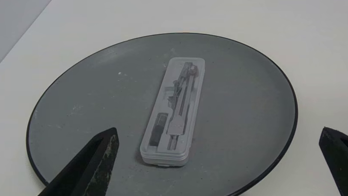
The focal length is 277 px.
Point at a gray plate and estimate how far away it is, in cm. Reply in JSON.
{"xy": [94, 98], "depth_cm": 26.5}
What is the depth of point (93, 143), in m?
0.10
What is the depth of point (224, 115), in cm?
24.0
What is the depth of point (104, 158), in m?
0.10
